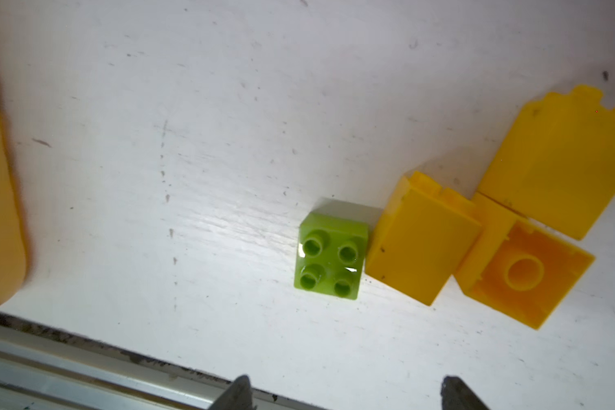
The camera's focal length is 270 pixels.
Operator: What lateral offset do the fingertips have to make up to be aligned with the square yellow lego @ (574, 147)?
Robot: 79 mm to the right
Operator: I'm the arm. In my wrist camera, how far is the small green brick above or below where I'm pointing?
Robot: 30 mm up
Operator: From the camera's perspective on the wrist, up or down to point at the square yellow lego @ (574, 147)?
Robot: up
